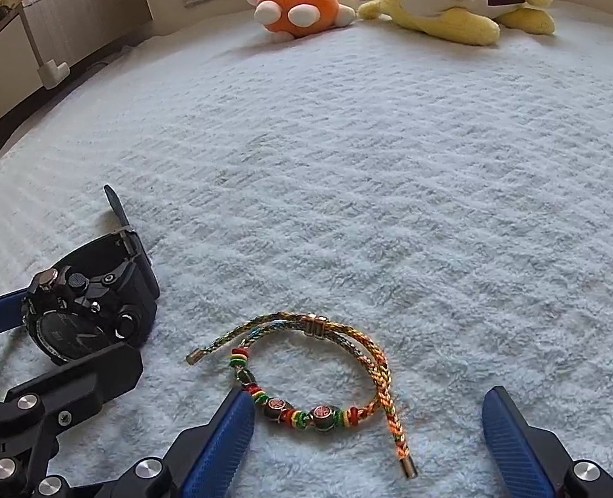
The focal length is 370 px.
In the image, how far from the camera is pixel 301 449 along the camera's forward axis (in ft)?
0.335

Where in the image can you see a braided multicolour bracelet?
(315, 377)

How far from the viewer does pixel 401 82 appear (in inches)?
10.73

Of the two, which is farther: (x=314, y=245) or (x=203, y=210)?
(x=203, y=210)

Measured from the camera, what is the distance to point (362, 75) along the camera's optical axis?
29.6 cm

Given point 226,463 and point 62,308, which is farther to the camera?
point 62,308

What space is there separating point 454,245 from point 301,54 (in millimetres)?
322

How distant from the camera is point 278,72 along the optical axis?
33.9cm

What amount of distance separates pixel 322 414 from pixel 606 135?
0.257 m

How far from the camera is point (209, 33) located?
0.642 meters

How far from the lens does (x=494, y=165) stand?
0.585 ft

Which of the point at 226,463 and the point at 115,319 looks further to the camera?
the point at 115,319

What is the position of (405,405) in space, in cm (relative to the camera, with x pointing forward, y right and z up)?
(10.4, 3.0, -4.8)

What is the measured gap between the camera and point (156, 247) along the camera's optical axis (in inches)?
7.41

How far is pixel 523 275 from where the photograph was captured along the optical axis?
12.8cm

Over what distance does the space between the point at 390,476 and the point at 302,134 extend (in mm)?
201

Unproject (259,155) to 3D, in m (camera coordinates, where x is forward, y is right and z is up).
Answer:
(0.225, -0.030, 0.058)

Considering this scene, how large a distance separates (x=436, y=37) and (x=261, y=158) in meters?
0.299
